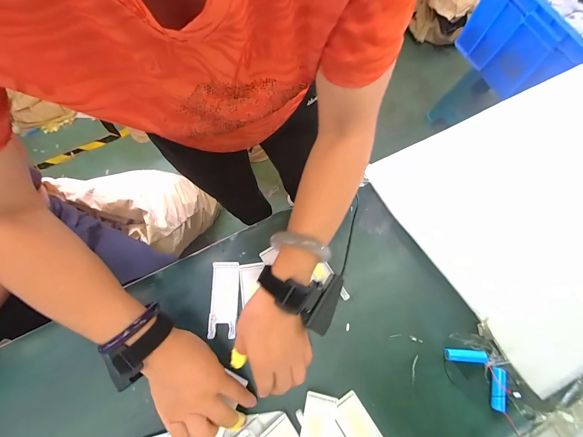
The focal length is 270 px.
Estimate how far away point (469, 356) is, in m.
0.360
